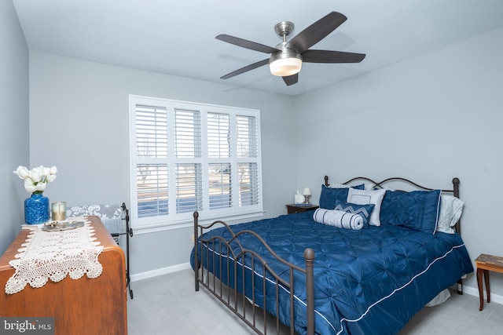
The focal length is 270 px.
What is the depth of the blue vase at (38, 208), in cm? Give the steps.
Edge pixels: (36, 192), (36, 224)
True size ≈ 21.6 cm
Size in pixels = 224 − 192 = 32 px
Depth = focal length × true size ÷ size in pixels = 270 × 21.6 ÷ 32 = 182.2 cm
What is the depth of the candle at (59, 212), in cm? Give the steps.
Edge pixels: (58, 201), (58, 221)
True size ≈ 14.1 cm
Size in pixels = 221 − 201 = 20 px
Depth = focal length × true size ÷ size in pixels = 270 × 14.1 ÷ 20 = 190.3 cm
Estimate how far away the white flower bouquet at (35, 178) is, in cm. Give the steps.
Edge pixels: (12, 172), (57, 171)
True size ≈ 30.5 cm
Size in pixels = √((57 − 12)² + (172 − 171)²) = 45 px
Depth = focal length × true size ÷ size in pixels = 270 × 30.5 ÷ 45 = 183.0 cm
